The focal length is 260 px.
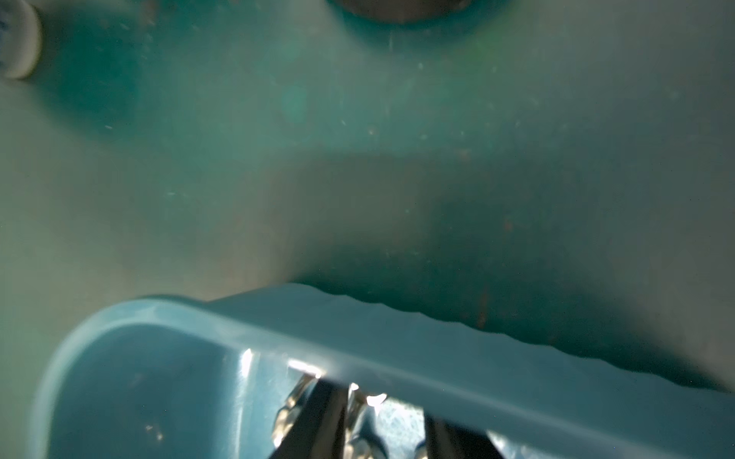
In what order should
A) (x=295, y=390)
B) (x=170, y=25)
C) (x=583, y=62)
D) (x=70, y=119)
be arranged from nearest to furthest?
(x=583, y=62), (x=295, y=390), (x=170, y=25), (x=70, y=119)

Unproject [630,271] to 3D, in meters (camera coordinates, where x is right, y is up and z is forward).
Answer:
(0.098, -0.015, 0.095)

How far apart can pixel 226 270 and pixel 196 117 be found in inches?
3.25

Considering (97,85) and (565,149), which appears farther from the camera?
(97,85)

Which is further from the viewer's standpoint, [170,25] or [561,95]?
[170,25]

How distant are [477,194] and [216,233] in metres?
0.13

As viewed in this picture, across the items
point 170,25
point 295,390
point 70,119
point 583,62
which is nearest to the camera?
point 583,62

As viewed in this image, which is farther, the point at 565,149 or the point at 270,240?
the point at 270,240

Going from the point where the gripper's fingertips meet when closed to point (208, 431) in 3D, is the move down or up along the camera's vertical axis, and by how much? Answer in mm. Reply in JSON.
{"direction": "down", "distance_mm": 41}

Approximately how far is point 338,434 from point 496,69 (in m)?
0.14

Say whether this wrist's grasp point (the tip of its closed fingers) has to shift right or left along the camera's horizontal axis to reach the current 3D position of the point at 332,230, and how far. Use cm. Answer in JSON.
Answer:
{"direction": "left", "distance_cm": 2.2}

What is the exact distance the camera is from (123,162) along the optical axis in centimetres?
15.9

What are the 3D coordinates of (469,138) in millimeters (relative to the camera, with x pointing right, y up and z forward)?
(44, 36, 110)

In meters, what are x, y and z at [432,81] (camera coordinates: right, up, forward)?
(0.029, 0.061, 0.115)

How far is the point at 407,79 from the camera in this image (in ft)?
0.39

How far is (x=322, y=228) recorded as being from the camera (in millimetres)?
126

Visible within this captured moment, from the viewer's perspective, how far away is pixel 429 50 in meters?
0.11

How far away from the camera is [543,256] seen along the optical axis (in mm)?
103

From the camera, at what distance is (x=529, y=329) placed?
10.4 centimetres

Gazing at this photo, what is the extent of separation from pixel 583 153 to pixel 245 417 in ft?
0.62

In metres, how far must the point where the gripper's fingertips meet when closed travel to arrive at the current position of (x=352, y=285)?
0.04

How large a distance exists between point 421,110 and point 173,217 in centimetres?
14.7

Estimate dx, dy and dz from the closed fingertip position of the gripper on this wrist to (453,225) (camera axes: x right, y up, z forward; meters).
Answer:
(0.032, 0.052, 0.017)

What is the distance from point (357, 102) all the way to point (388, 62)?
0.02m

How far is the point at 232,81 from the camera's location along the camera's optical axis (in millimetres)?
140

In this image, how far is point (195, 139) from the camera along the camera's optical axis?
0.15 meters

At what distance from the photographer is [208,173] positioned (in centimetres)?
14.4
